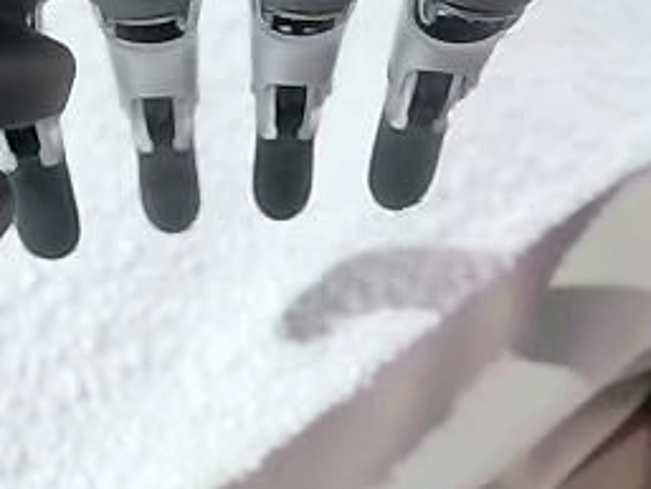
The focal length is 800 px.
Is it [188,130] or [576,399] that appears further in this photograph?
[576,399]

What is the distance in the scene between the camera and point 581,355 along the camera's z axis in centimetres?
32.2

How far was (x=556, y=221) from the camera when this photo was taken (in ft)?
0.925

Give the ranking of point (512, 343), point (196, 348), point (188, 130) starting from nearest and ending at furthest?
point (188, 130) → point (196, 348) → point (512, 343)

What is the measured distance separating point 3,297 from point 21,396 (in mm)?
29

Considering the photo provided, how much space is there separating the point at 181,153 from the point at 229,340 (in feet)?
0.274

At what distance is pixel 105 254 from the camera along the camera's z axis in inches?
8.93

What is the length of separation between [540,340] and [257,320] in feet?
0.410

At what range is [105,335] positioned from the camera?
21.8cm

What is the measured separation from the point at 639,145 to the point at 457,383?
0.337 ft

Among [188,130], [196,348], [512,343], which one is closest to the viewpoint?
[188,130]

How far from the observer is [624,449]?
0.442 m

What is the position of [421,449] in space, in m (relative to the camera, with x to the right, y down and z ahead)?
(0.036, 0.076, 0.298)

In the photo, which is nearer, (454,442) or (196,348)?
(196,348)

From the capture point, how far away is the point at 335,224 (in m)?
0.252

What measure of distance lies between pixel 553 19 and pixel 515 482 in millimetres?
203

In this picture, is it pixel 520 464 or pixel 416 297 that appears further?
pixel 520 464

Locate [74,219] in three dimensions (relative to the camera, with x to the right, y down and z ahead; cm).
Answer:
(-4.9, -0.5, 15.2)

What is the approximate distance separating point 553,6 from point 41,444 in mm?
235

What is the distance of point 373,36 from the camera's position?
0.942ft

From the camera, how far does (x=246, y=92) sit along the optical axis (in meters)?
0.264

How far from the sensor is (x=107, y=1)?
12.0 centimetres

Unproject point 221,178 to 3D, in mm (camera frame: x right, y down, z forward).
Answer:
(-32, -20, 248)
